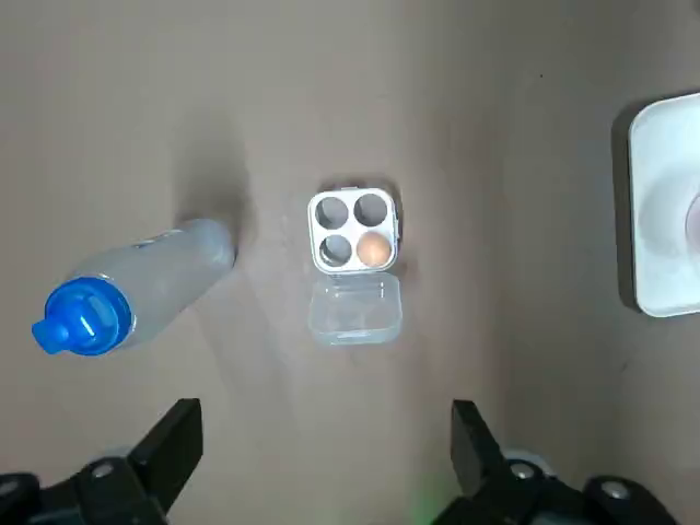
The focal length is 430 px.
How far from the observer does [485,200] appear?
0.527 m

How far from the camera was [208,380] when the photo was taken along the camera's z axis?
2.005 feet

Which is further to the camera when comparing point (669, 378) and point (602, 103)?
point (669, 378)

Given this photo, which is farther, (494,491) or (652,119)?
(652,119)

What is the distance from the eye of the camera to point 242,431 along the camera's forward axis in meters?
0.629

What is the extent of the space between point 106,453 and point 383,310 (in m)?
0.505

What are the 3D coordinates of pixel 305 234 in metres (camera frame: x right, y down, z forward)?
(-0.060, -0.044, 0.550)

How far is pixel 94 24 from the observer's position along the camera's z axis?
49.9cm

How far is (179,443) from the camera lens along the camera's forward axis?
0.124m

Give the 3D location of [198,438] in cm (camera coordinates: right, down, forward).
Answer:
(-5.2, 5.8, 14.4)

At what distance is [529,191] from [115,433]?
686 mm

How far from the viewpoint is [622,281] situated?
0.544 metres

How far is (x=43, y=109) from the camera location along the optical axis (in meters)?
0.526

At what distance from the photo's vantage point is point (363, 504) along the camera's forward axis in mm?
649

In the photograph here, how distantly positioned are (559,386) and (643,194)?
0.896 feet

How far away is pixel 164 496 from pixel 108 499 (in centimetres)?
3.5

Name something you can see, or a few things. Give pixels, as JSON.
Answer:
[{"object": "clear four-cell egg box", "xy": [351, 230]}]

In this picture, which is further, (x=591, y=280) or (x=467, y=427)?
(x=591, y=280)
